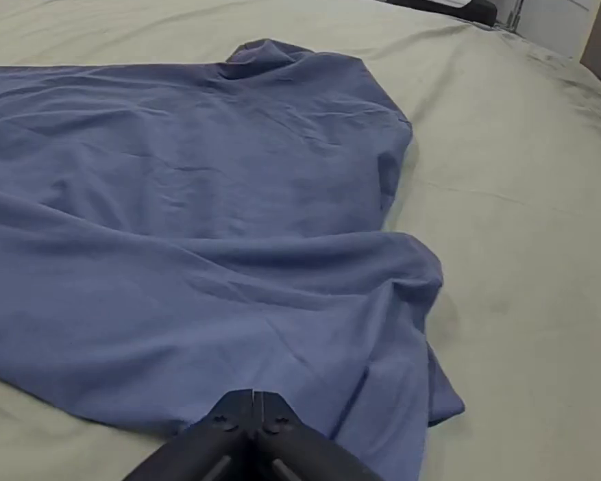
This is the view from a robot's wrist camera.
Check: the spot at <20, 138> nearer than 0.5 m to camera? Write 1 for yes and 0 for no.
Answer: 1
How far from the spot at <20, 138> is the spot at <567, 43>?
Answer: ~3.059 m
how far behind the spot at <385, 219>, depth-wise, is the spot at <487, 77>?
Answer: ~0.282 m
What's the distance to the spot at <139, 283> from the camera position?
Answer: ~0.204 m
